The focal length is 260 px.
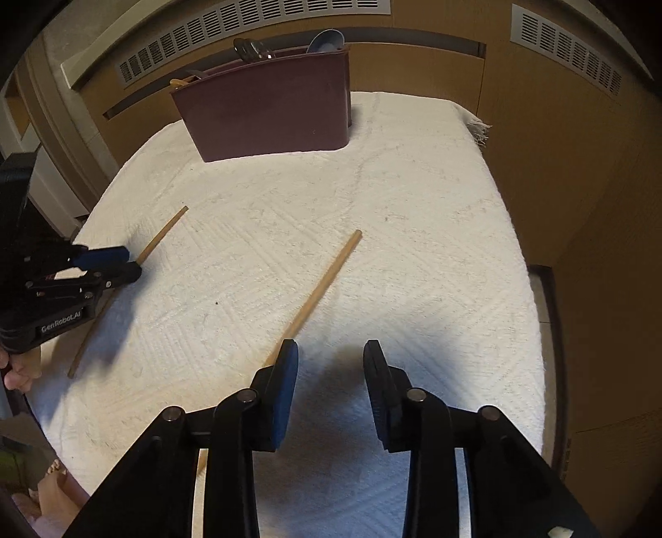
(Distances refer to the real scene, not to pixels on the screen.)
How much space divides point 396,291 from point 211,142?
251mm

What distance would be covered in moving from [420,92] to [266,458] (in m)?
0.489

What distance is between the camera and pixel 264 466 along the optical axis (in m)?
0.101

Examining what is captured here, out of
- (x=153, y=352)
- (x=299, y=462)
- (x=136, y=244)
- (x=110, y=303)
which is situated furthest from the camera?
(x=136, y=244)

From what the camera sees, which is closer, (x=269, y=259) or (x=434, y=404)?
(x=434, y=404)

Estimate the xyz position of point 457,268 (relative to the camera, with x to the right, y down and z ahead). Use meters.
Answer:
(0.081, -0.008, 0.148)

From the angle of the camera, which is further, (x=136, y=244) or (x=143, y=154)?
(x=143, y=154)

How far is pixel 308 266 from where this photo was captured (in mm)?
161

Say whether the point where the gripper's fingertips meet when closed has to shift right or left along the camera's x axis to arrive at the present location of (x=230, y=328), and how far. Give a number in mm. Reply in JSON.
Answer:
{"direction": "left", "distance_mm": 61}

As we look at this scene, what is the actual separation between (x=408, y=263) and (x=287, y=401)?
0.108 m

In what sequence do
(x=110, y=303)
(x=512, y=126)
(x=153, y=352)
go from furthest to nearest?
(x=512, y=126) > (x=110, y=303) > (x=153, y=352)

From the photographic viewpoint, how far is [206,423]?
0.227 ft

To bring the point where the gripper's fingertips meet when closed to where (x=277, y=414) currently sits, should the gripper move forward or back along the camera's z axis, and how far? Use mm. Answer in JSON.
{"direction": "back", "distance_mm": 53}

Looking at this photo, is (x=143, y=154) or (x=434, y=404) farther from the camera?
(x=143, y=154)

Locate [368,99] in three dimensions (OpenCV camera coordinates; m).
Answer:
(0.058, -0.275, 0.313)

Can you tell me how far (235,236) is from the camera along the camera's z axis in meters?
0.183

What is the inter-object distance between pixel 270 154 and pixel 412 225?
0.563ft

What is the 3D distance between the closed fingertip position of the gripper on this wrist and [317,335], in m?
0.013

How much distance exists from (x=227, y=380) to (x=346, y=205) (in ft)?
0.476

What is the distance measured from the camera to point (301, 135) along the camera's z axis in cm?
22.2

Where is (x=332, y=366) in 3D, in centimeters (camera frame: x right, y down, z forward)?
(0.1, 4.4, 12.7)

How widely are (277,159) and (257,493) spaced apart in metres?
0.273

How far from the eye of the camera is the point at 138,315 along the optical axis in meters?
0.156

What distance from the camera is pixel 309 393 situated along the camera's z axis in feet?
0.395

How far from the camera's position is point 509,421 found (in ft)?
0.188

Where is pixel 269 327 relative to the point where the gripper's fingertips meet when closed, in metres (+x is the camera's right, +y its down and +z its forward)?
(-0.035, -0.010, 0.013)

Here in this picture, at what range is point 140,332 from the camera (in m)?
0.148
